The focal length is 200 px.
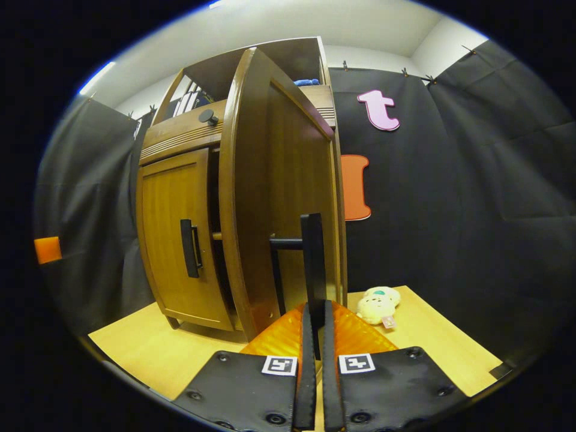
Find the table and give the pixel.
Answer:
[438,348]

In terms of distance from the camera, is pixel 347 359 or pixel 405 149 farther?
pixel 405 149

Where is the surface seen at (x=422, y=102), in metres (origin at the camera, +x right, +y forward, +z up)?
(0.754, 0.736, 0.778)

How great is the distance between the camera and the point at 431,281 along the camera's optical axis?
0.73 meters

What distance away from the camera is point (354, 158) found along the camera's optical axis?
2.709 feet

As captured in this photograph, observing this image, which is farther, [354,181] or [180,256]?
[354,181]

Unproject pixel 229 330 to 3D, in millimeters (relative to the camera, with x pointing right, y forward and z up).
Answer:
(-180, 441, -362)

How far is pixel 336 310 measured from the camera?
0.12 metres

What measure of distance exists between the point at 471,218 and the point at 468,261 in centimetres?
24.2

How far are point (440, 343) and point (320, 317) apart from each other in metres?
0.51

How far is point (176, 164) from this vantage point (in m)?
0.43

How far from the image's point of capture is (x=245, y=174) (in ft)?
0.47

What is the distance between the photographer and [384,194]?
80.8 centimetres

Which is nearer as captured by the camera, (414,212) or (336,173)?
(336,173)

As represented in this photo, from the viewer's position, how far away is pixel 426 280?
74.4cm

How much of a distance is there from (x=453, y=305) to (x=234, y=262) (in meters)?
1.12

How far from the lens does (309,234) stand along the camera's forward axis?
12.4 centimetres

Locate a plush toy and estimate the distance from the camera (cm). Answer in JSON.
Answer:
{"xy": [377, 303], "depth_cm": 52.7}

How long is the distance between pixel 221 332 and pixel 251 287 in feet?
1.91
